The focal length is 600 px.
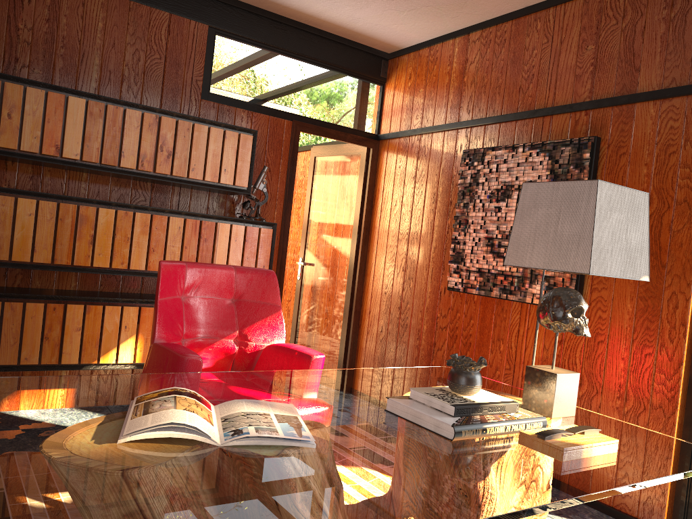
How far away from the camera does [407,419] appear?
5.44ft

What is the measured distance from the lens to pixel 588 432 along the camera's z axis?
1596 mm

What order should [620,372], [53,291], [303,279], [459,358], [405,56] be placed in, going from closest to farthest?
[459,358], [620,372], [53,291], [405,56], [303,279]

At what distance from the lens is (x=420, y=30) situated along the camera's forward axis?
3942mm

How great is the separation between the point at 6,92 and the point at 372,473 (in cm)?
265

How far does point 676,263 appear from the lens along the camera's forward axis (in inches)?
103

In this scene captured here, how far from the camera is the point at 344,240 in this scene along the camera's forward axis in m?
4.64

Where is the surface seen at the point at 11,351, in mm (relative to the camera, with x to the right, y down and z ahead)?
(-1653, 455, 2959)

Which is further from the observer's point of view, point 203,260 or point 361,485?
point 203,260

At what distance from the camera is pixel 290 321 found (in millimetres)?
5397

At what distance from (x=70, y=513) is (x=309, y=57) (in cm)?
367

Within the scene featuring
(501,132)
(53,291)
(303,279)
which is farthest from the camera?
(303,279)

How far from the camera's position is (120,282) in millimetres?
3533

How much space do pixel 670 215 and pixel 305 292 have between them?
2926 mm

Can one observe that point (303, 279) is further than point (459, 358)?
Yes

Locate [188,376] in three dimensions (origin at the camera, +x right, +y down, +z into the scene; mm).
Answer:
(-495, 368, 1881)

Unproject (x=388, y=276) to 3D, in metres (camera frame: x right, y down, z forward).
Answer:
(0.31, 0.12, 4.28)

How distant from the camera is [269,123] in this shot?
13.1 feet

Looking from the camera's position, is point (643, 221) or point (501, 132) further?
point (501, 132)

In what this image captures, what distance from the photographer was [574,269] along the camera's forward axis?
5.69 ft

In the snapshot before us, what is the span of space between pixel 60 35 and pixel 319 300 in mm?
2563

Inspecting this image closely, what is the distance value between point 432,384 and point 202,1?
2797 millimetres

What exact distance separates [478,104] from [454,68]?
0.37m
